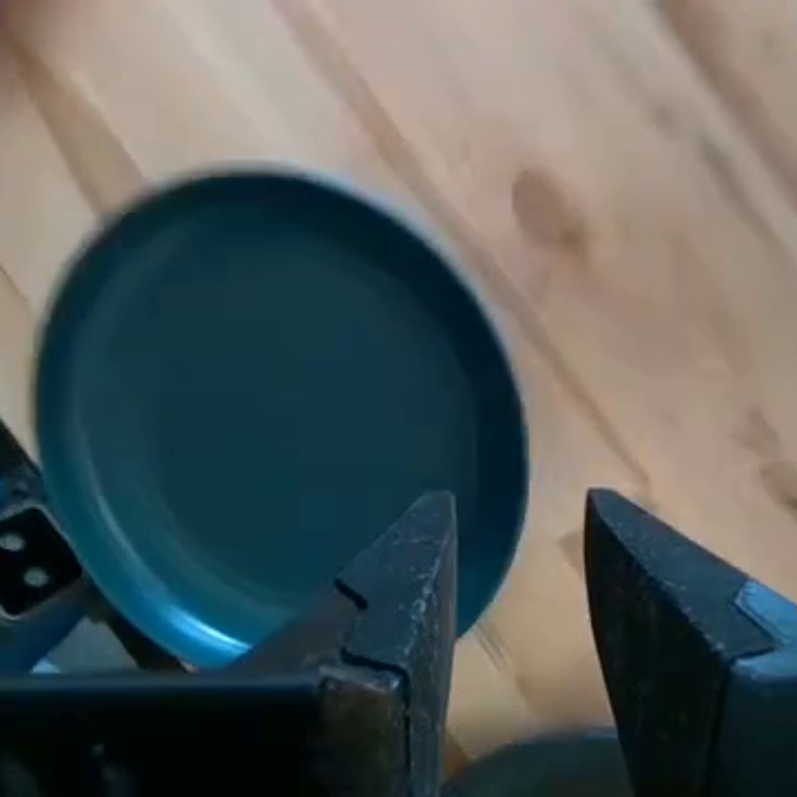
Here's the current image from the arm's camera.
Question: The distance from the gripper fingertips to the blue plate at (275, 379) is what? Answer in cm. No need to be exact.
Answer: 19 centimeters

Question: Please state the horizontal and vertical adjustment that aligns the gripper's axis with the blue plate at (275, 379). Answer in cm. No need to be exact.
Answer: left by 8 centimeters, down by 4 centimeters

